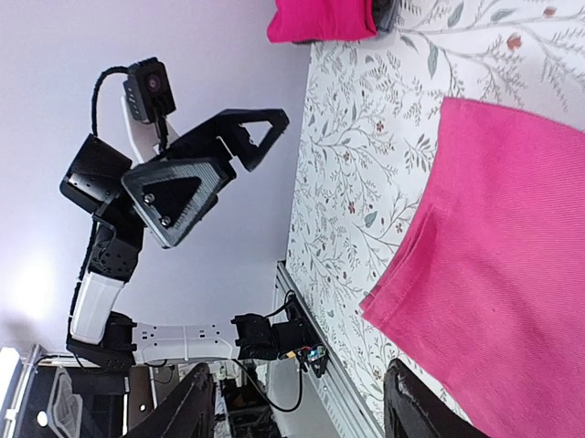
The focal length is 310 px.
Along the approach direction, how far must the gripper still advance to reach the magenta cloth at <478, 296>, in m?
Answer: 0.096 meters
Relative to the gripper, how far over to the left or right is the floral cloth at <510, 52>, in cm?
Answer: right 17.1 centimeters
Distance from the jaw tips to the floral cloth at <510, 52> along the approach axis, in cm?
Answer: 15.7 centimeters
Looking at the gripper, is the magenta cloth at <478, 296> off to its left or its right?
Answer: right
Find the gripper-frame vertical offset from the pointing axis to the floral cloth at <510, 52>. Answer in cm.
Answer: up 12.8 centimeters
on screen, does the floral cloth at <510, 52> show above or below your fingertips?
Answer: above
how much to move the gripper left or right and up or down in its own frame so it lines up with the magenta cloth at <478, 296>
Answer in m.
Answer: right 0.139 meters, down 0.054 meters
